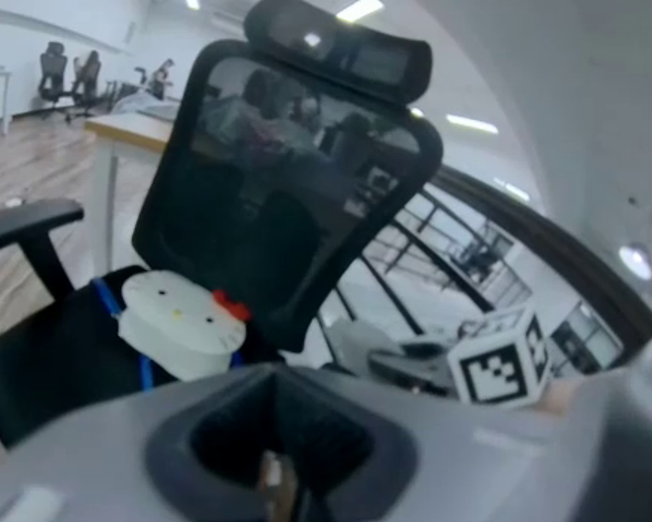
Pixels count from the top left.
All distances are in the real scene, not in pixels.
Q: distance between point (122,377) and point (429,309)? Reply in plain English.

283.3 cm or so.

Let me know the depth of point (228,348). Reply in plain English.

I'd say 32.4 cm.

In three-dimensional space, how far apart are point (165,417) and point (408,275)? Reply in plain English.

About 296.0 cm apart.

Pick the nearer of point (122,377) and point (215,239). Reply in plain English.

Going with point (122,377).

Camera distance of point (337,231)? Reply in plain English.

Looks like 40.3 cm.

Tell me how far it is between point (228,348) and point (215,239). Reply in plain English.

Looks like 21.1 cm.

